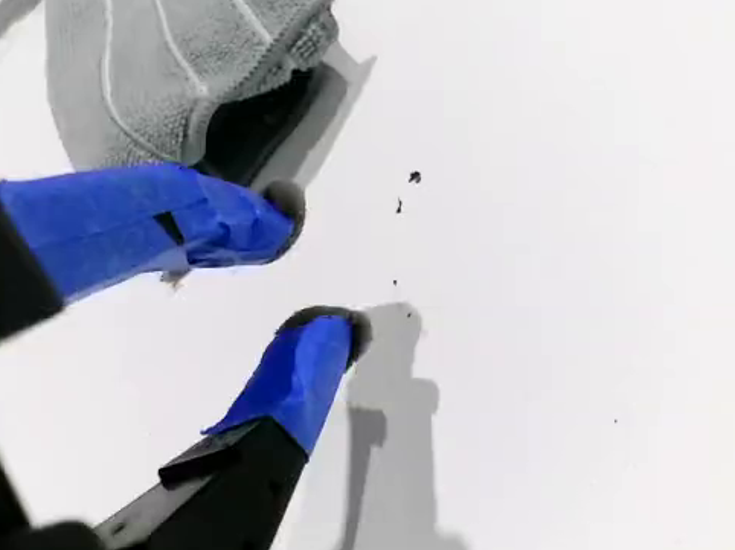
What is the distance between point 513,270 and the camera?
15.2 centimetres

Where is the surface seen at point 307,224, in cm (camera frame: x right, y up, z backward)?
(-1.7, 1.5, -19.9)

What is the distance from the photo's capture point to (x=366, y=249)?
0.596 feet

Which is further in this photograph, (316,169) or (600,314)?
(316,169)

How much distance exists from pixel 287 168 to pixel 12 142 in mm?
237

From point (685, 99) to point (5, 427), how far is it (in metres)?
0.253

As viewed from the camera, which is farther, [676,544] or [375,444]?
[375,444]

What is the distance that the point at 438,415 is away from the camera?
15.2 centimetres

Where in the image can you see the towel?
(151, 26)

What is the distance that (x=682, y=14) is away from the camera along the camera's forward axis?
0.145 meters

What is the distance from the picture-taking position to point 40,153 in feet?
1.142

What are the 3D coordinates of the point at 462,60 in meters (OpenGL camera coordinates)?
(0.025, 0.057, -0.181)

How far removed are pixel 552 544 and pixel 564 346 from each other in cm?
3.7

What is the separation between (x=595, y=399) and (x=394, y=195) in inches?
3.01

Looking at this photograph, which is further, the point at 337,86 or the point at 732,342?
the point at 337,86

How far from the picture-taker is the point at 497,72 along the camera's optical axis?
17.2 cm

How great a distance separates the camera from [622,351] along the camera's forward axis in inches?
5.17

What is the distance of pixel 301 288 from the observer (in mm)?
192
